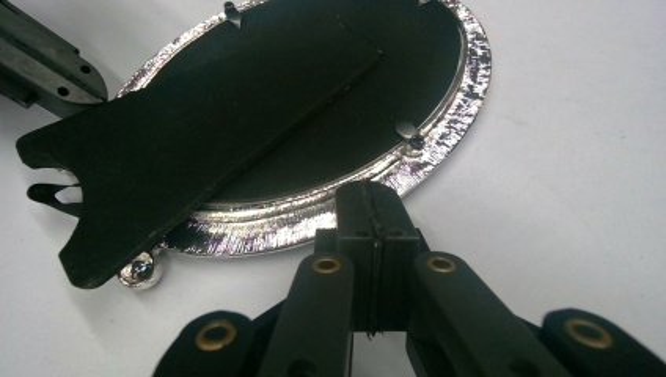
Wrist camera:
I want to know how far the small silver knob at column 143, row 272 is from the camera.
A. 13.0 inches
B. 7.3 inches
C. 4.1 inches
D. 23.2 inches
C
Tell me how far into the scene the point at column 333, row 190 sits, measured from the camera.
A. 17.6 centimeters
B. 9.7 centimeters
B
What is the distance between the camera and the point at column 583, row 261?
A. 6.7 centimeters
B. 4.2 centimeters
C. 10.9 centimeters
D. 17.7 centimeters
C
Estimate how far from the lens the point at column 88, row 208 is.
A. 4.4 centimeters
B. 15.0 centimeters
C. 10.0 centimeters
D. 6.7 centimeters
C
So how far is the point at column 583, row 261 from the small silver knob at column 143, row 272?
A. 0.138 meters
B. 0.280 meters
A
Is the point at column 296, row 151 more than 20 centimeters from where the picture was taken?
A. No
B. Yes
A
